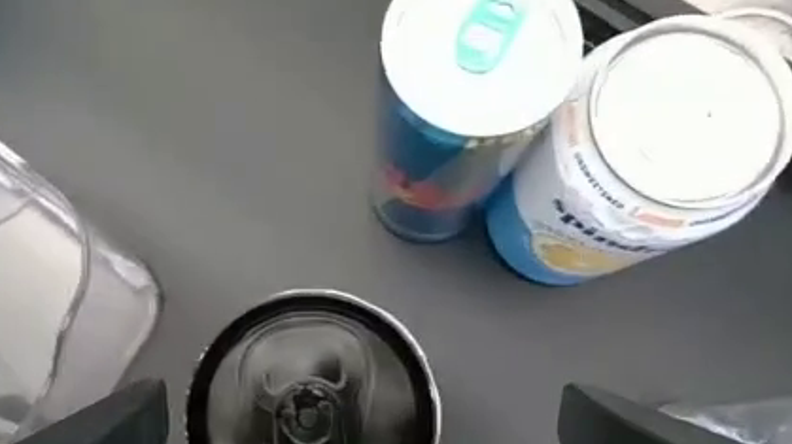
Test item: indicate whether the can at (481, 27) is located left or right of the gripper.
Right

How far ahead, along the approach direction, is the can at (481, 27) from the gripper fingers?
80 mm

